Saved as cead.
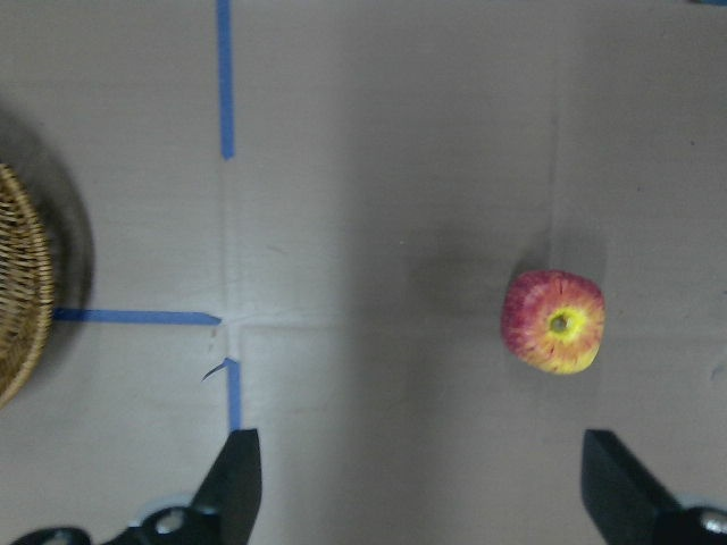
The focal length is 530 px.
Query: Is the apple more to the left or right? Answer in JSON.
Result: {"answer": "right"}
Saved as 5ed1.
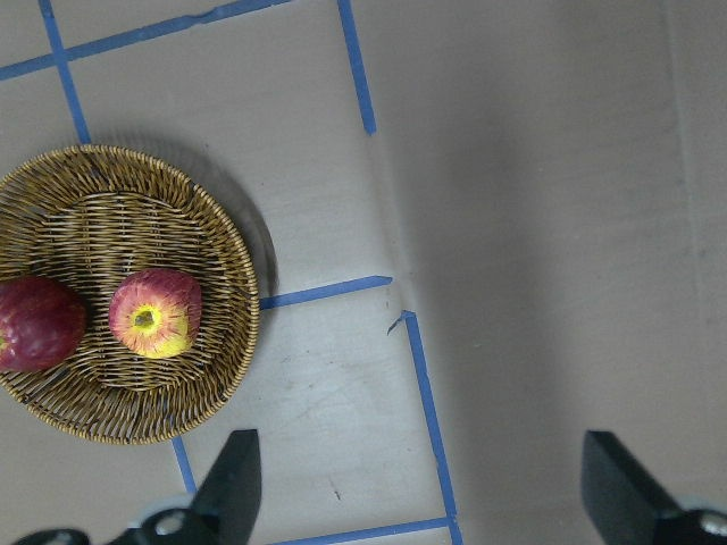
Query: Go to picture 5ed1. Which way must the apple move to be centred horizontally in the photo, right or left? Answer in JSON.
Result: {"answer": "right"}
